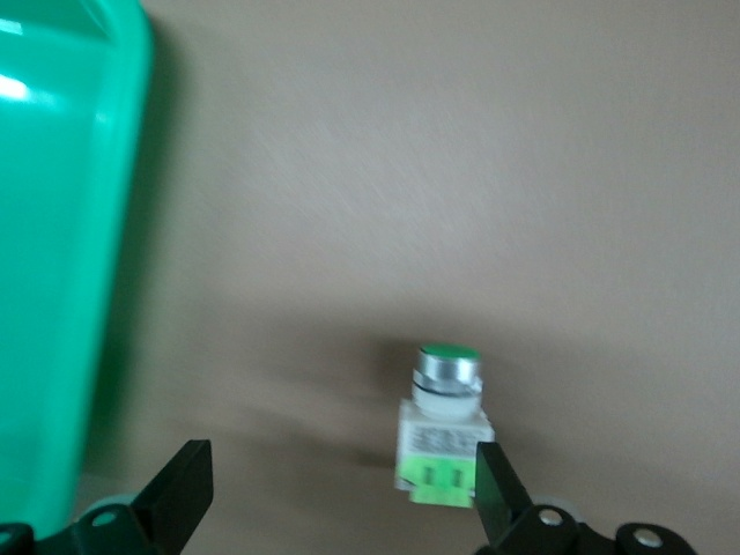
State the up/down offset of the green tray at column 58, row 231 from the gripper's pointing line in the gripper's frame.
A. down: 3.2 inches B. up: 3.2 inches
Answer:
B. up: 3.2 inches
For the next grasp on the green tray at column 58, row 231, shift left or shift right?
A. right B. left
Answer:
B. left
The green tray at column 58, row 231 — depth?
A. 41.7 inches B. 24.4 inches C. 14.2 inches D. 8.3 inches
Answer:
D. 8.3 inches
